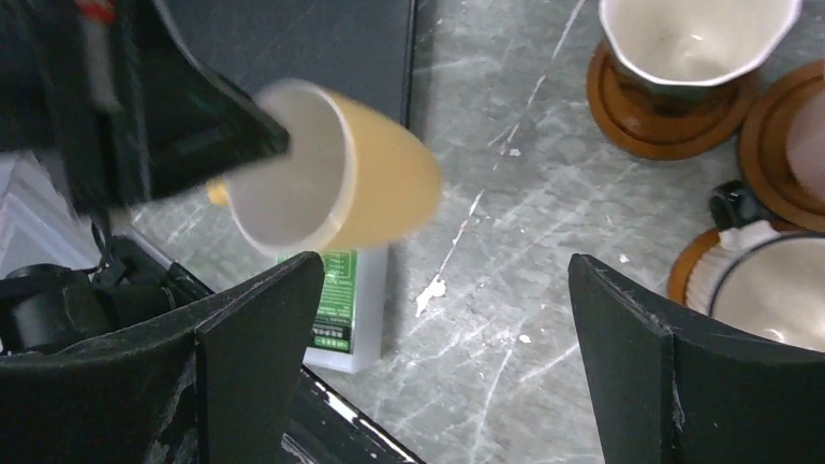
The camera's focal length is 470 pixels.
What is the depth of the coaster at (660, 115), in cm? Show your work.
Physical size ≈ 10.1 cm
Edges: (587, 92), (741, 123)
Size in the image = √((741 − 587)² + (123 − 92)²) = 157 px
Distance from the camera = focal length × physical size ÷ size in the image = 470 × 10.1 ÷ 157 = 30.2 cm
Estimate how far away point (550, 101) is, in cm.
35.3
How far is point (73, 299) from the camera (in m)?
0.360
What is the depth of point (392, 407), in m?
0.388
